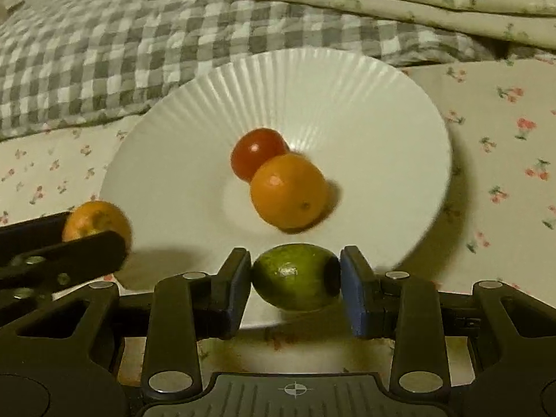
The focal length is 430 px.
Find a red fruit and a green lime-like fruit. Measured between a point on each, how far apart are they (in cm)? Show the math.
Red fruit: pixel (257, 151), depth ≈ 25.6 cm
Green lime-like fruit: pixel (295, 277), depth ≈ 12.9 cm
Gap across the image ≈ 4.6 cm
Depth gap = 25.6 − 12.9 = 12.7 cm
Total distance = √(gap across the image² + depth gap²) = √(4.6² + 12.7²) = 13.5 cm
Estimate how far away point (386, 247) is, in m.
0.195
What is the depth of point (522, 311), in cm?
7.6
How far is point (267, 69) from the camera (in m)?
0.317
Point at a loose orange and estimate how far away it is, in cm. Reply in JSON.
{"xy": [289, 191], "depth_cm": 22.7}
